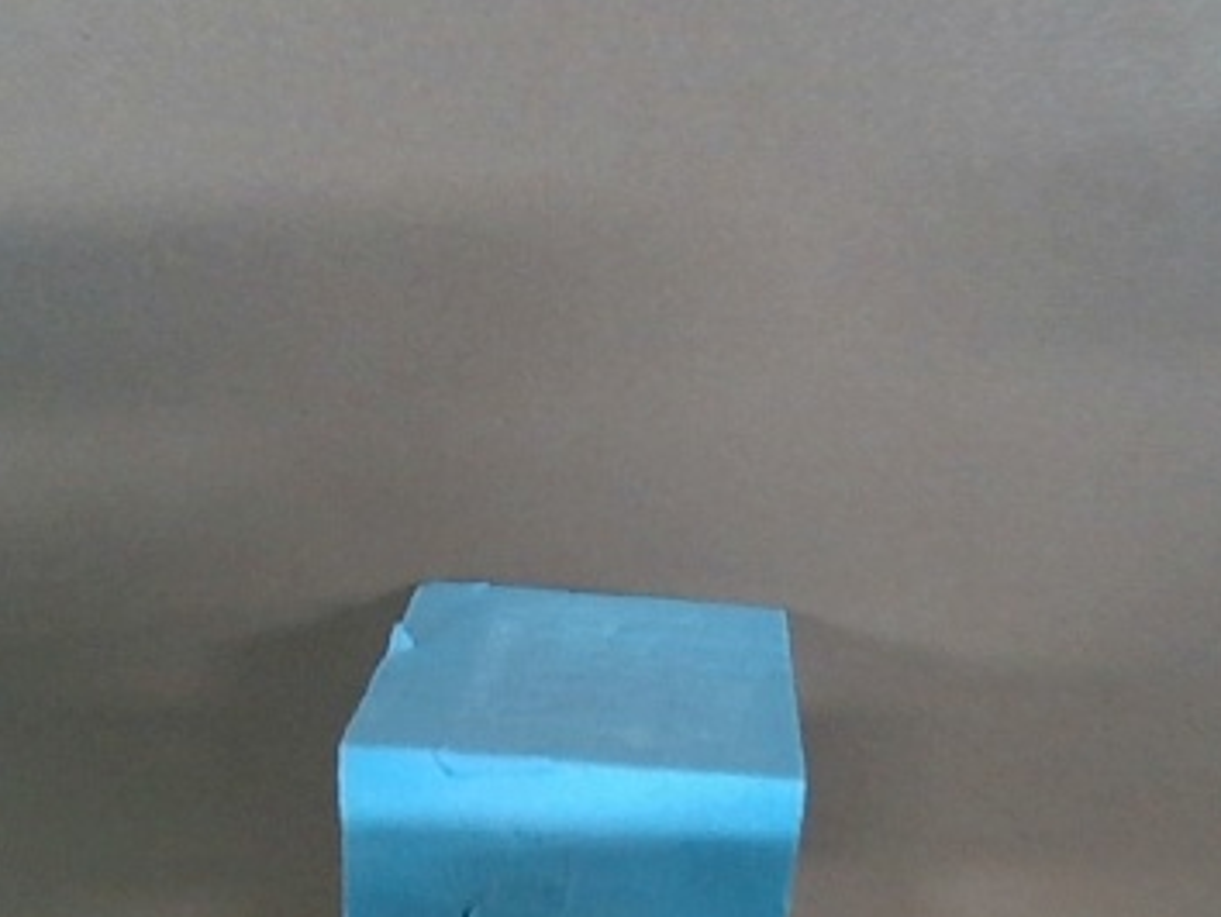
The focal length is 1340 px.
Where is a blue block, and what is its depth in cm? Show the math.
Location: (570, 863)
Endpoints: (341, 850), (792, 886)
Apparent size = √((792 - 341)² + (886 - 850)²) = 452 px
Actual size ≈ 5.3 cm
Depth = focal length × actual size / apparent size = 1340 × 5.3 / 452 = 15.7 cm
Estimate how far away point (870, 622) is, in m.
0.219
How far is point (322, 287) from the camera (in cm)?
20.6
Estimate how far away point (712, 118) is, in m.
0.195
